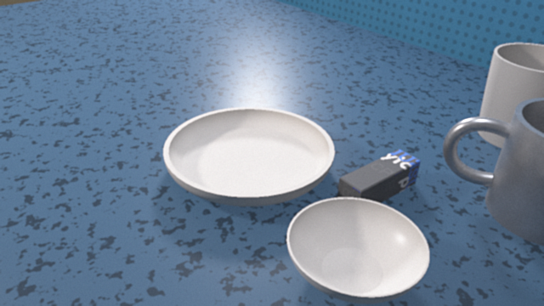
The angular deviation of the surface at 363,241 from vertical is 57°.
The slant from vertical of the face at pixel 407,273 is 47°.
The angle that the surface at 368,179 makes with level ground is 0°.
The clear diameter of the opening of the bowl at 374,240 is 79 millimetres.
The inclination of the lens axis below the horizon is 32°.
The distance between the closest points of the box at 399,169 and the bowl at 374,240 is 13 millimetres.
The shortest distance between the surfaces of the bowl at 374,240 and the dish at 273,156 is 25 millimetres.
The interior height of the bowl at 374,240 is 24 millimetres.
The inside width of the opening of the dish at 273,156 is 127 millimetres.
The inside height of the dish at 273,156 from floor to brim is 15 millimetres.
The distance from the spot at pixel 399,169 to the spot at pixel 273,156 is 103 millimetres.
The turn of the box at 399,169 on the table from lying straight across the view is 38°.
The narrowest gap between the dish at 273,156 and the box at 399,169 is 13 millimetres.
